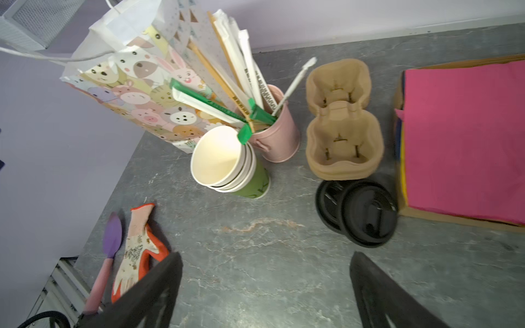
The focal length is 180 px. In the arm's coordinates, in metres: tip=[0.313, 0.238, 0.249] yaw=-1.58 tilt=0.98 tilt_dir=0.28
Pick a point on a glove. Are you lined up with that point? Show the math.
Glove: pixel (145, 246)
Spot straight below the gripper: (322, 260)
Offset right in the image: about -0.376 m
Offset up in the image: about 0.020 m
Image right, in the arm's axes = (cos(yaw), sin(yaw)) = (cos(-1.58), sin(-1.58)) = (-0.009, -1.000)
Image up, in the arm's axes = (-sin(yaw), cos(yaw)) = (1.000, -0.009)
Move = offset right * image right + offset up * image up = -0.376 * (-0.009, -1.000) + 0.020 * (1.000, -0.009) = (0.023, 0.376) m
Goal = tip + move = (0.313, 0.238) + (0.023, 0.376) = (0.336, 0.614) m
Distance to move = sqrt(0.023^2 + 0.376^2) = 0.377 m
Lined up (within 0.02 m)? 0.377 >= 0.02, so no
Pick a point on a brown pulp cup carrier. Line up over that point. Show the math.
Brown pulp cup carrier: pixel (345, 147)
Spot straight below the gripper: (322, 260)
Offset right in the image: about 0.063 m
Offset up in the image: about 0.162 m
Image right, in the arm's axes = (cos(yaw), sin(yaw)) = (cos(-1.58), sin(-1.58)) = (-0.009, -1.000)
Image up, in the arm's axes = (-sin(yaw), cos(yaw)) = (1.000, -0.009)
Move = offset right * image right + offset up * image up = 0.063 * (-0.009, -1.000) + 0.162 * (1.000, -0.009) = (0.161, -0.064) m
Goal = tip + move = (0.313, 0.238) + (0.161, -0.064) = (0.474, 0.174) m
Distance to move = sqrt(0.161^2 + (-0.064)^2) = 0.173 m
Lined up before the move (within 0.02 m)? 0.173 >= 0.02, so no
